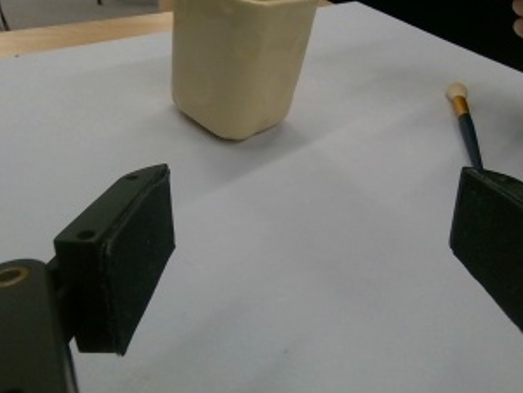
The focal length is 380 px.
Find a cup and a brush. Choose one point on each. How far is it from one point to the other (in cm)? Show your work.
Cup: pixel (242, 54), depth ≈ 25.0 cm
Brush: pixel (468, 122), depth ≈ 39.9 cm
Gap in the image plane ≈ 22.8 cm
Depth gap = 39.9 - 25.0 = 14.9 cm
Total distance = √(gap in the image plane² + depth gap²) = √(22.8² + 14.9²) = 27.2 cm
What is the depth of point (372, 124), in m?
0.376
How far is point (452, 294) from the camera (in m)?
0.235
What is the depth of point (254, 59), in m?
0.253
